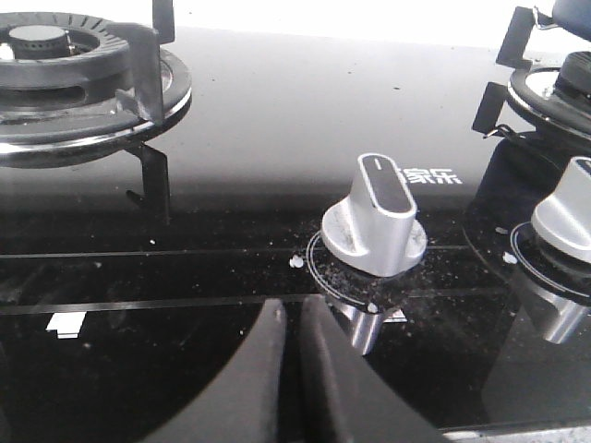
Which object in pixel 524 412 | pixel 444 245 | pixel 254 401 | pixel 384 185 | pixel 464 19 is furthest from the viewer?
pixel 464 19

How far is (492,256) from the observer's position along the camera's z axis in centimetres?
20.9

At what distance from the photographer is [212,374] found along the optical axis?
0.145 metres

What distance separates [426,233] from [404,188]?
0.055 meters

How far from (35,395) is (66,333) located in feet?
0.075

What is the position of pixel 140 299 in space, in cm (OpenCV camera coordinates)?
(-5.7, 3.6, 16.8)

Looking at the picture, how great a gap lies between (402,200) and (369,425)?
0.110 metres

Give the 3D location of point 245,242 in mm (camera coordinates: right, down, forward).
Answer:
(-22, 17, 199)

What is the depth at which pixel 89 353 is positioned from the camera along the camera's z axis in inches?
5.79

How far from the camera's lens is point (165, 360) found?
0.148m

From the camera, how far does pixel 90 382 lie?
0.454 ft

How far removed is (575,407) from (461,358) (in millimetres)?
37

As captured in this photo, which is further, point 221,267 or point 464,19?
point 464,19

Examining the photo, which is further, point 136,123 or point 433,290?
point 136,123

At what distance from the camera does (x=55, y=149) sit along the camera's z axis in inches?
9.53

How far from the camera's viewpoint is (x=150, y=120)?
264 millimetres

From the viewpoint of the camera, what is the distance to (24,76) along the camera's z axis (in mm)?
253

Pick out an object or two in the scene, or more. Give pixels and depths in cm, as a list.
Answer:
- silver knob [376, 222]: 16.4 cm
